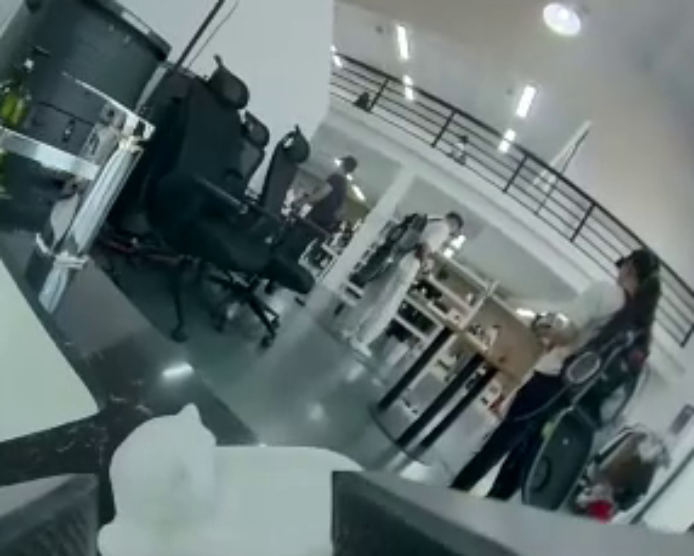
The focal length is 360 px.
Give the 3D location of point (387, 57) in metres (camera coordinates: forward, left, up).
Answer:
(6.709, -0.959, 4.153)

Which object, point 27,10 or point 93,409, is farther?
point 27,10

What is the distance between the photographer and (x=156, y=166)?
5.020 ft

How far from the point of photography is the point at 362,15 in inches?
258.31

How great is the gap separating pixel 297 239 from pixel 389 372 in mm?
2218

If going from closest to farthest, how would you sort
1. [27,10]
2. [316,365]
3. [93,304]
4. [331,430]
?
[93,304], [27,10], [331,430], [316,365]

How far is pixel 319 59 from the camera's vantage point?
371.3 centimetres

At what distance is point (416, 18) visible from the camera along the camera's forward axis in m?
6.286

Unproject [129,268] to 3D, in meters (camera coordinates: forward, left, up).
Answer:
(1.667, 1.109, 0.061)

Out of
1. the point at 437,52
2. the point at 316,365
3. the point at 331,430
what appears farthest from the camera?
the point at 437,52

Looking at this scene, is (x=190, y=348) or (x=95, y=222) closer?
(x=95, y=222)

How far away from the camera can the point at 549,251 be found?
5.934 metres

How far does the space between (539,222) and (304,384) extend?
5.237 m

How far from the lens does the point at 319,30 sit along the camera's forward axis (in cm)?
337.0

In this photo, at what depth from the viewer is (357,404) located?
2499 millimetres

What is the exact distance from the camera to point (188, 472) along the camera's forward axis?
16.1 centimetres

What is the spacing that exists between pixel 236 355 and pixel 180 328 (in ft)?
1.299

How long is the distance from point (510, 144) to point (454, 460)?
5374 millimetres

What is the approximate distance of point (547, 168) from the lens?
621.8 centimetres

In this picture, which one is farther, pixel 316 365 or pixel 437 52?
pixel 437 52

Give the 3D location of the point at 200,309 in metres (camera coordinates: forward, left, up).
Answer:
(1.923, 0.806, -0.177)

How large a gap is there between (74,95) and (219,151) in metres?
0.850

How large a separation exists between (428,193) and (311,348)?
172.76 inches
